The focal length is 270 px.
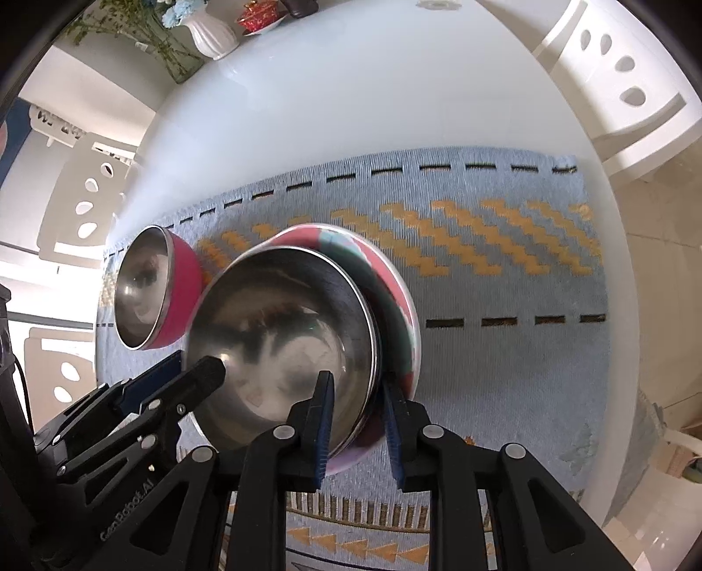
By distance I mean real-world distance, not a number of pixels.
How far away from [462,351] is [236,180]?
269 mm

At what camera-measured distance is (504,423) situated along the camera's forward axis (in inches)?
5.98

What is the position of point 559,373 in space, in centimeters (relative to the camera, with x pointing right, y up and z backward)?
(14.3, -4.4, -14.4)

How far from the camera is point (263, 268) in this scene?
14.6 cm

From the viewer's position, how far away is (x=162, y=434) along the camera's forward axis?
0.078m

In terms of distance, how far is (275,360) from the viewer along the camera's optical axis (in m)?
0.161

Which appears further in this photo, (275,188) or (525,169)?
(275,188)

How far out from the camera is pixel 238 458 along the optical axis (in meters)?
0.068

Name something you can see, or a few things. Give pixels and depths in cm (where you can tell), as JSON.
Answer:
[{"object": "steel bowl", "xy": [281, 333], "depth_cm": 16.0}, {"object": "white glossy table", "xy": [351, 88], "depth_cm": 22.5}, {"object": "saucer", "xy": [267, 28]}, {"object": "white vase", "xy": [210, 31]}, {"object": "blue woven mat", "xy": [504, 286], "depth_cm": 16.4}]

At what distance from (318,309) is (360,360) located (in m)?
0.037

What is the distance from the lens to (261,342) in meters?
0.161

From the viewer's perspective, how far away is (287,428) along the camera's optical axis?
78mm

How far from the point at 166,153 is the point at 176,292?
336 mm

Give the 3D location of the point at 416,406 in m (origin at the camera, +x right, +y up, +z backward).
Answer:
(0.023, -0.035, -0.091)

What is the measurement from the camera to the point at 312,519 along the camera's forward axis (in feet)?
0.593

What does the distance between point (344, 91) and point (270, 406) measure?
31.1 cm

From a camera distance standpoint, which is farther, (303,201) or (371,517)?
(303,201)

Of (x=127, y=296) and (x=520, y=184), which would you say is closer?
(x=520, y=184)
